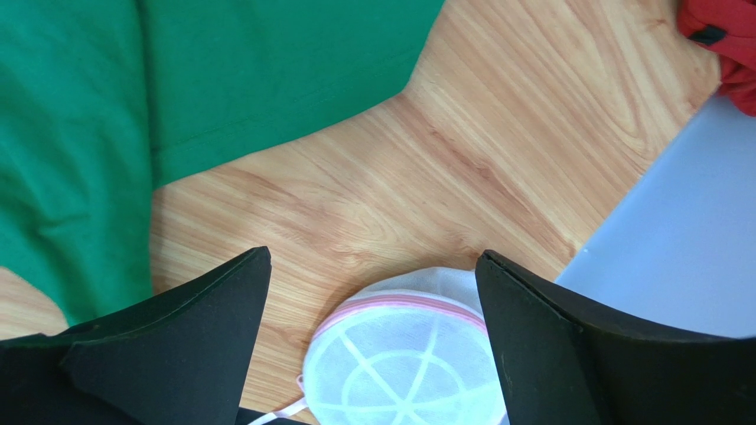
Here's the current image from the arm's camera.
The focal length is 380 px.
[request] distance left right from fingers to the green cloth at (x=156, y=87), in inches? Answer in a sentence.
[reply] The lateral move that lines the hand up with the green cloth at (x=156, y=87) is 4.4 inches to the left.
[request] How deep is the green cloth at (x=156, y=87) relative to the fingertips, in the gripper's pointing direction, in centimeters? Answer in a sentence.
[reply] Projected onto the approach axis, the distance from the fingertips to the green cloth at (x=156, y=87) comes to 9.2 centimeters.
